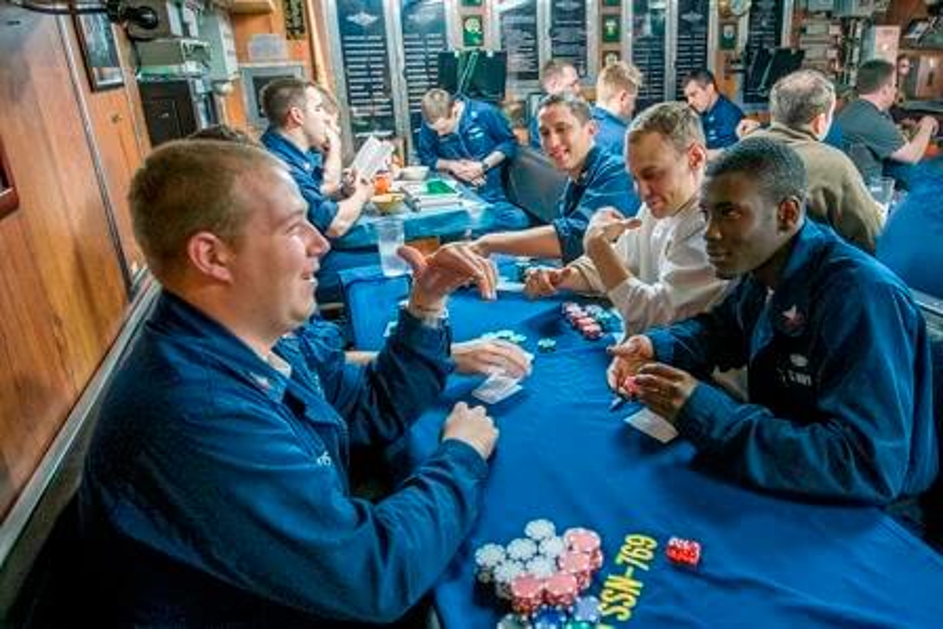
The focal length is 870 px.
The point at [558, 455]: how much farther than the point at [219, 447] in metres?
0.44 metres.
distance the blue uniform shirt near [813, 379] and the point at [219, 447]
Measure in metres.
1.31 metres.
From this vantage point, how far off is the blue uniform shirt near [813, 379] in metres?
1.99 metres.
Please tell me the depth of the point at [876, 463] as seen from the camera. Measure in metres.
1.82 metres.
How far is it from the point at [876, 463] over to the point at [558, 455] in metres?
0.68 metres.
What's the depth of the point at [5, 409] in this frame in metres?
1.92 metres.
